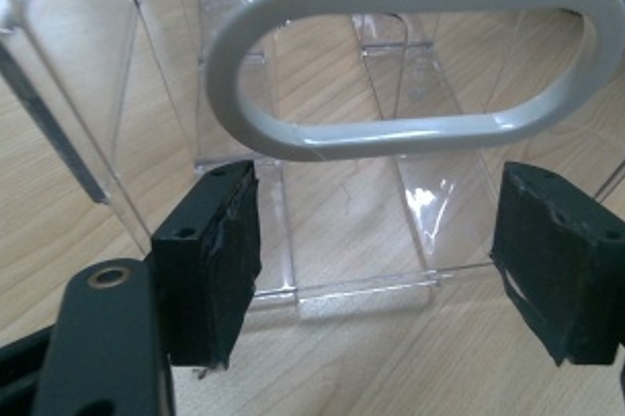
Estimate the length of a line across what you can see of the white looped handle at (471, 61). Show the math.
Actual size ≈ 6.7 cm
Endpoints: (207, 73), (620, 55)
Size in pixels = √((620 - 207)² + (73 - 55)²) = 413 px
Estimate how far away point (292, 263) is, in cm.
19.0
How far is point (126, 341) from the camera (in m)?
0.060
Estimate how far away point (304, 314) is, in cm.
17.7
